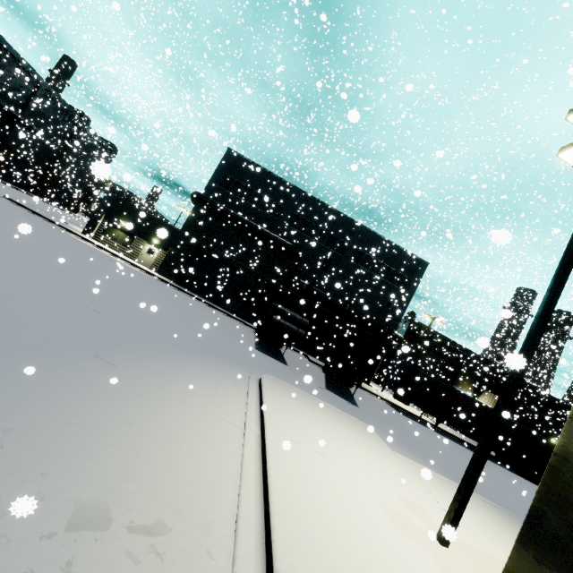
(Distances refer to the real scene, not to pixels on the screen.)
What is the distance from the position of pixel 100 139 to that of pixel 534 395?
85.5m

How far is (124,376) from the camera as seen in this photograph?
614cm

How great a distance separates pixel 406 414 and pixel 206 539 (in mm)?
26855

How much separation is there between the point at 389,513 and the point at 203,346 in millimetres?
8597

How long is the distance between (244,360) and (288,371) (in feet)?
13.0

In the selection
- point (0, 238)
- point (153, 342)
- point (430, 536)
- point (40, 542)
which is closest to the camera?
point (40, 542)

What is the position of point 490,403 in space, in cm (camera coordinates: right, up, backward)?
(2842, -1630, -3997)

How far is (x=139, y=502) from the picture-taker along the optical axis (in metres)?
3.41

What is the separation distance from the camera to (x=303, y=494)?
484 centimetres

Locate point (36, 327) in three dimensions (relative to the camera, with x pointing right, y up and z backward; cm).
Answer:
(-542, -88, -621)

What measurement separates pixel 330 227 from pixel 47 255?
24219 mm

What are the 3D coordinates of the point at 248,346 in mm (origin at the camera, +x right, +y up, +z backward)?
(-2326, -3640, -17516)

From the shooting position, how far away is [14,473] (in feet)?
9.84

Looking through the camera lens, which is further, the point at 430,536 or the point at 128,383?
the point at 128,383

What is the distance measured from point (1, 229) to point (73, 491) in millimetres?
15762

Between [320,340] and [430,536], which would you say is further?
[320,340]

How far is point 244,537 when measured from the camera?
3.61 meters

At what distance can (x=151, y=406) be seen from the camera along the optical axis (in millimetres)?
5535

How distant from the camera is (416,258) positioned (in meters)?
31.8

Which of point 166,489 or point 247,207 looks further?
point 247,207

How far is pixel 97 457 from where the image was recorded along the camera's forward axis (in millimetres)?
3721

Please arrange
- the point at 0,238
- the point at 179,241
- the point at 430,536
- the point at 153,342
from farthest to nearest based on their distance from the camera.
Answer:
the point at 179,241, the point at 0,238, the point at 153,342, the point at 430,536

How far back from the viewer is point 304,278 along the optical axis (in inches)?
1196
